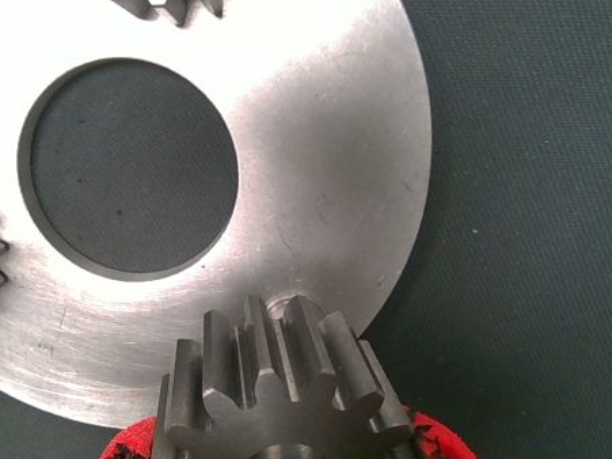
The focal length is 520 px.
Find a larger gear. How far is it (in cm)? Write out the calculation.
Position in the image: (284, 431)
Endpoints: (154, 452), (403, 411)
Size in the image = √((403 - 154)² + (452 - 411)²) = 252 px
Physical size ≈ 3.9 cm
Distance = focal length · physical size / size in the image = 520 · 3.9 / 252 = 8.0 cm
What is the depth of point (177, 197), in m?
0.127
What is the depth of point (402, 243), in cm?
12.4
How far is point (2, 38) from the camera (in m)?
0.108
